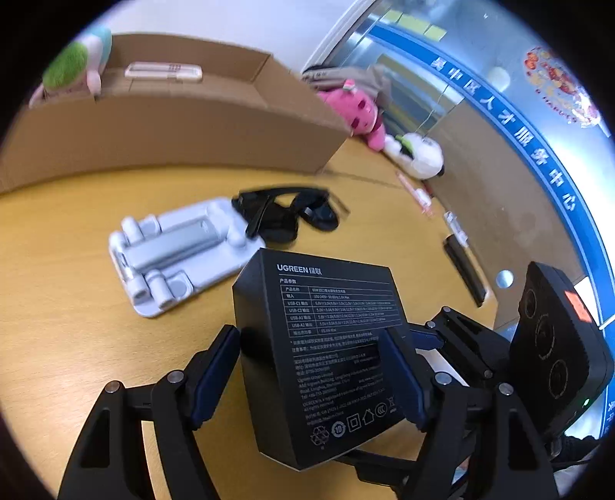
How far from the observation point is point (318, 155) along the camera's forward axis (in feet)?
0.85

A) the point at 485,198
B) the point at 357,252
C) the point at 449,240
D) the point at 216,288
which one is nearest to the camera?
the point at 216,288

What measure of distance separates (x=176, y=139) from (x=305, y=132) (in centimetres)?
12.6

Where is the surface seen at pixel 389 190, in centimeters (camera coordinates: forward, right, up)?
(43.4, 16.1, 15.0)

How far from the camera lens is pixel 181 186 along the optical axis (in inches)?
7.04

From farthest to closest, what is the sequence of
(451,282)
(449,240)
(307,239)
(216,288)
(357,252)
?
(449,240) > (451,282) > (357,252) > (307,239) > (216,288)

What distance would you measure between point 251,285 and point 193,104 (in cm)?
14.2

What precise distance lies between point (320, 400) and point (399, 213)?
0.38 meters

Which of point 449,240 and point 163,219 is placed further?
point 449,240

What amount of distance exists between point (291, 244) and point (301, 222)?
3.6cm

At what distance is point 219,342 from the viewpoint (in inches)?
3.72

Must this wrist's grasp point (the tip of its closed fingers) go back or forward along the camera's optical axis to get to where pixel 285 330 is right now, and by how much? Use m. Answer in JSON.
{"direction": "back", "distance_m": 0.034}

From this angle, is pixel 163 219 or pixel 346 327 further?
pixel 163 219

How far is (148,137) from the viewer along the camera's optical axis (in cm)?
13.3

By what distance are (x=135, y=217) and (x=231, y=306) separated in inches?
4.08

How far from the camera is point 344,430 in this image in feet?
0.28

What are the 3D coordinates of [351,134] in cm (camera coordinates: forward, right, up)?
(24.4, 5.0, 15.5)

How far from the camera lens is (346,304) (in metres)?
0.12

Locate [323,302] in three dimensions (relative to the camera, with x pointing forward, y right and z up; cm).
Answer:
(11.3, 0.7, -1.7)

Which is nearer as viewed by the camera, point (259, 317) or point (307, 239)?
point (259, 317)

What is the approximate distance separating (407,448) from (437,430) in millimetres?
176

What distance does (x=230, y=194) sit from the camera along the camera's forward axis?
206 mm

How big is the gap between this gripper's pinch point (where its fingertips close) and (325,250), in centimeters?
11.8

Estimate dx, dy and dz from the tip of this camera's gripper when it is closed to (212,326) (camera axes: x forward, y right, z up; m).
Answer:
(0.009, -0.062, -0.004)

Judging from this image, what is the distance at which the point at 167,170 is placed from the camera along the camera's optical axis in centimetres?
17.8

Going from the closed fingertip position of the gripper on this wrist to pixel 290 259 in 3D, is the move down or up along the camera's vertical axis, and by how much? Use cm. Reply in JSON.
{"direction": "up", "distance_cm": 3.8}

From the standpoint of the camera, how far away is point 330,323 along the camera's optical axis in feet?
0.36
